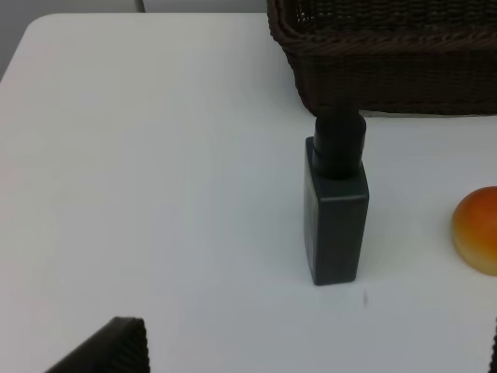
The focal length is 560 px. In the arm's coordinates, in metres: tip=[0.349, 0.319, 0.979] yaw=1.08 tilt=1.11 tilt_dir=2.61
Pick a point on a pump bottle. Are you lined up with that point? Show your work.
Pump bottle: pixel (336, 220)
Where the gripper would land if it went straight down: below the image
Gap right in the image: about 0.033 m
Gap up in the image: about 0.161 m
Image right, in the arm's axes = (cos(yaw), sin(yaw)) = (cos(1.08), sin(1.08)) = (0.471, 0.882)
Image up, in the arm's axes = (-sin(yaw), cos(yaw)) = (-0.882, 0.471)
Move = gap right * image right + gap up * image up = 0.033 * (0.471, 0.882) + 0.161 * (-0.882, 0.471) = (-0.126, 0.105) m
Target = tip + move = (0.349, 0.319) + (-0.126, 0.105) = (0.223, 0.424) m
Distance to move = sqrt((-0.126)^2 + 0.105^2) = 0.164 m
Lined up (within 0.02 m)? 0.164 >= 0.02, so no
